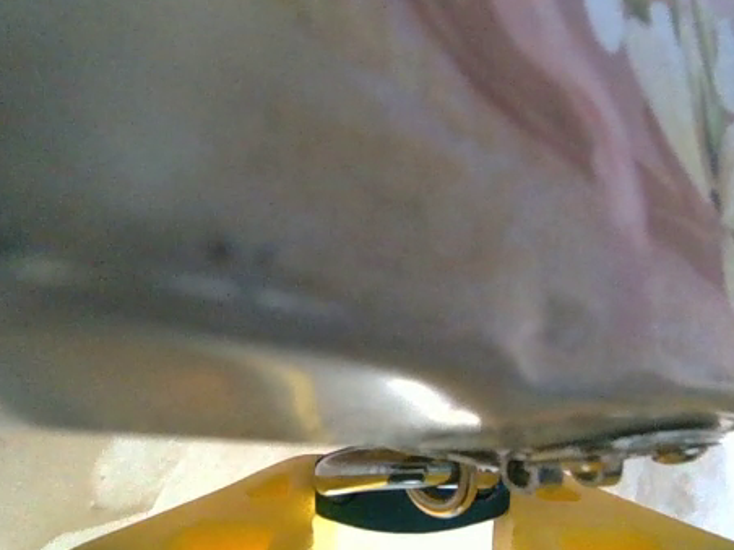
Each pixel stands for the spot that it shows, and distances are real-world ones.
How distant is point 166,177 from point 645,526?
0.06 meters

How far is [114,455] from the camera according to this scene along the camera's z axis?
11.9cm

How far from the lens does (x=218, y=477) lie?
13.3 cm

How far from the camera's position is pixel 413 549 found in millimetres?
170

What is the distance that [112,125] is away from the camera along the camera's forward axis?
0.04 meters

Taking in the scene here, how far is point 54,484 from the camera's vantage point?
11.2 centimetres

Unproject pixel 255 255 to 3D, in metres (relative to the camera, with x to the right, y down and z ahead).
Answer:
(-0.008, -0.001, 0.047)

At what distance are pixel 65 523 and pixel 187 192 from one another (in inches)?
3.62

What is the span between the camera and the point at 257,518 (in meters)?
0.07

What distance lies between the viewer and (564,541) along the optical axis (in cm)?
6.9

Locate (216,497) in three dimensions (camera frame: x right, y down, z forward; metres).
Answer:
(-0.018, 0.027, 0.080)

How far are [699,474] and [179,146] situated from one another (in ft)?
1.08

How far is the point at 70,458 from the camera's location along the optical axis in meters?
0.11

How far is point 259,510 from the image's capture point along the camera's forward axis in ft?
0.25

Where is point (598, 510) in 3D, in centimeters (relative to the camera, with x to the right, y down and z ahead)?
(2.7, 2.8, 7.4)
